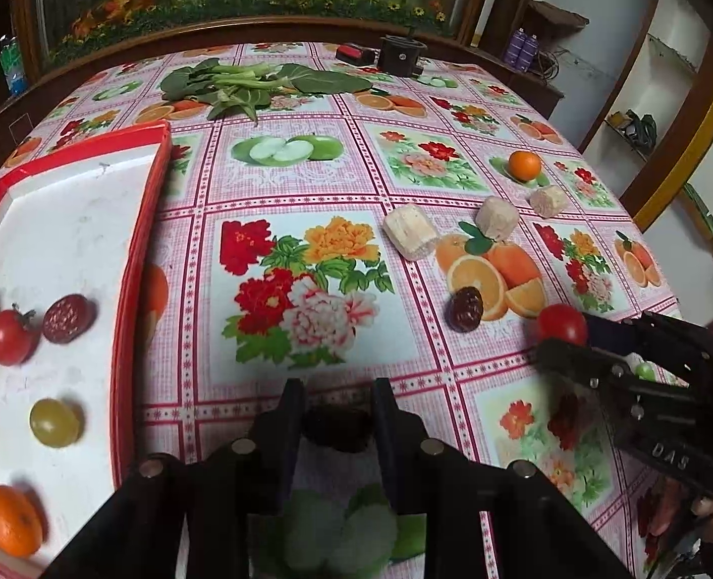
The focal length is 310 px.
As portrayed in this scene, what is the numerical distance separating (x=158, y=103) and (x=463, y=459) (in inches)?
15.97

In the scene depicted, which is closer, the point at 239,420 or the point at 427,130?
the point at 239,420

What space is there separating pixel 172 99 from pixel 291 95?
0.14m

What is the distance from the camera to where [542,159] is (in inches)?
12.53

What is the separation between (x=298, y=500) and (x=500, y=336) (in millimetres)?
136

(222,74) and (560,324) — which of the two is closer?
(560,324)

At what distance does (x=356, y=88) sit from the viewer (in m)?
0.31

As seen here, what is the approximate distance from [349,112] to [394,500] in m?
0.31

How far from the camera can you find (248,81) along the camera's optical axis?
0.858 ft

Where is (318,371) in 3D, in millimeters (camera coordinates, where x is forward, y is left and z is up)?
(133, 17, -36)

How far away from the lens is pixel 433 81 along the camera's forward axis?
406 mm

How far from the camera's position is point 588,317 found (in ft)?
0.49

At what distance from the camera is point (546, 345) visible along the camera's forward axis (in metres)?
0.14

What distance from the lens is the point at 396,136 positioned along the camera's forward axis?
26.2cm

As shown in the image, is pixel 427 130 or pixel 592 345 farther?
pixel 427 130

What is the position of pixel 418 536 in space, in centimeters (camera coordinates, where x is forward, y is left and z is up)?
(9.9, -2.8, -10.4)

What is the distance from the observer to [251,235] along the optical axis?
16.7cm
